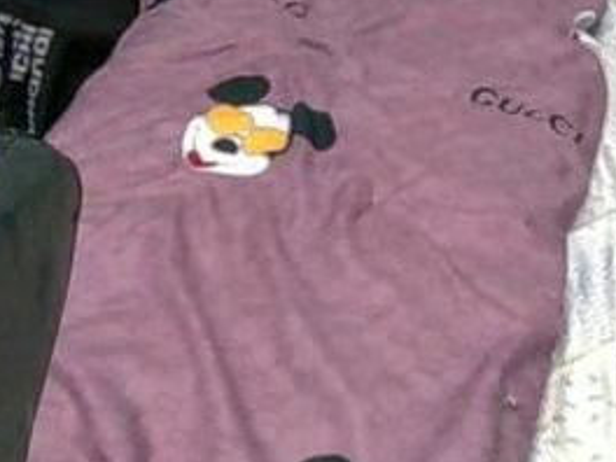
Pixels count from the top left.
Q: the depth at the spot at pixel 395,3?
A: 897 mm
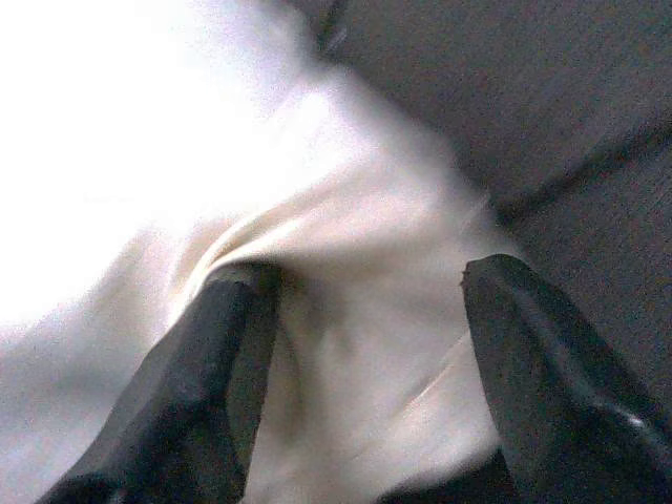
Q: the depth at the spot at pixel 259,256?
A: 88 mm
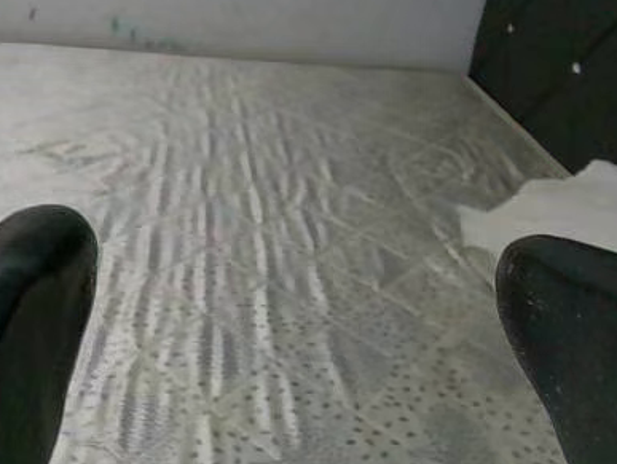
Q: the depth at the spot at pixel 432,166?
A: 1135 mm
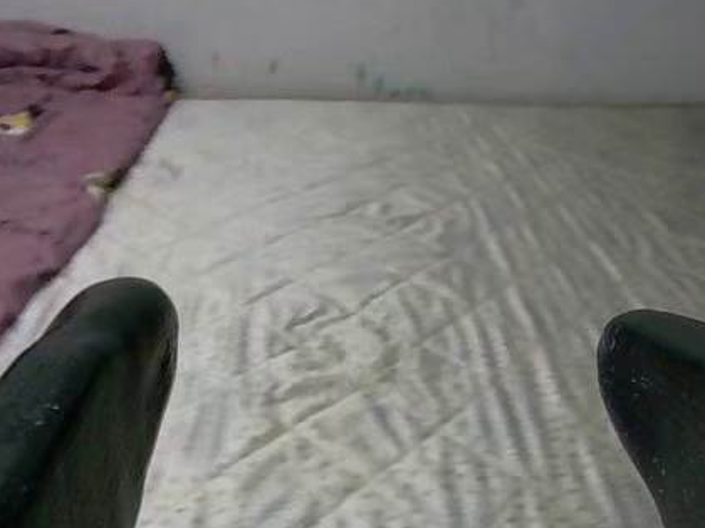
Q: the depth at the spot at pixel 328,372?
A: 687 mm
